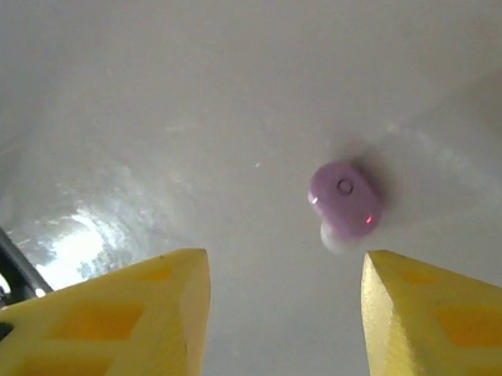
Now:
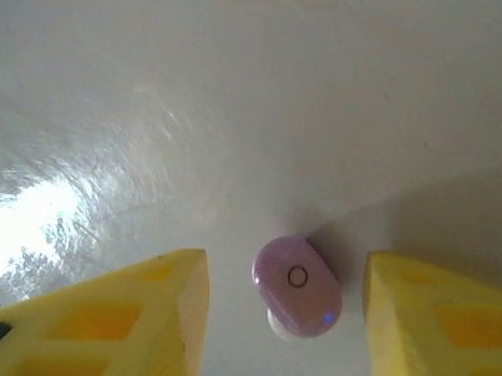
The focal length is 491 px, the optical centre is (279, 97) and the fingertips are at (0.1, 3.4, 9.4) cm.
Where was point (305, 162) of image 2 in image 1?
[346, 97]
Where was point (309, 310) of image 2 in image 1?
[355, 214]
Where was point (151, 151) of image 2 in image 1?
[220, 113]
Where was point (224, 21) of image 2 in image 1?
out of view
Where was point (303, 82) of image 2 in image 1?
[341, 33]
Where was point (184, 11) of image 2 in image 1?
out of view
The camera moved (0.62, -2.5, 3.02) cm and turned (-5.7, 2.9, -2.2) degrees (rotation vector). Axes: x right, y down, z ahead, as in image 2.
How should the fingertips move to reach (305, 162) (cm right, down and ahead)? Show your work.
In image 1: (346, 97)
Lens distortion: small
Corrected for the turn = (346, 97) rotated by (5.7, -2.9, 2.2) degrees = (322, 50)
Parallax in y = 50 - 162 = -112 px
Pixels from centre = 50 - 97 = -47 px
Depth = (focal length * move down - pixels from centre * move ahead) / parallax = (491 * (-2.5) - (-47) * 3.02) / (-112) = (-1227.5 - (-141.94)) / (-112) = -1085.56 / (-112) = 9.7 cm
Right of the camera = (x - centre x) * depth / focal length = (305 - 279) * 9.7 / 491 = 0.5 cm
Down from the camera = (y - centre y) * depth / focal length = (162 - 97) * 9.7 / 491 = 1.3 cm
Offset = (right, down, depth) - fingertips = (0.5, 1.3, 9.7) - (0.1, 3.4, 9.4) = (0.4, -2.1, 0.3) cm
Between the fingers? maybe
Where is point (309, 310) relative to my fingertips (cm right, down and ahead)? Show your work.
In image 1: (355, 214)
Lens distortion: small
Corrected for the turn = (355, 214) rotated by (5.7, -2.9, 2.2) degrees = (325, 165)
Parallax in y = 165 - 310 = -145 px
Pixels from centre = 165 - 97 = 68 px
Depth = (focal length * move down - pixels from centre * move ahead) / parallax = (491 * (-2.5) - 68 * 3.02) / (-145) = (-1227.5 - 205.36) / (-145) = -1432.86 / (-145) = 9.9 cm
Right of the camera = (x - centre x) * depth / focal length = (309 - 279) * 9.9 / 491 = 0.6 cm
Down from the camera = (y - centre y) * depth / focal length = (310 - 97) * 9.9 / 491 = 4.3 cm
Offset = (right, down, depth) - fingertips = (0.6, 4.3, 9.9) - (0.1, 3.4, 9.4) = (0.5, 0.9, 0.5) cm
Between the fingers? maybe
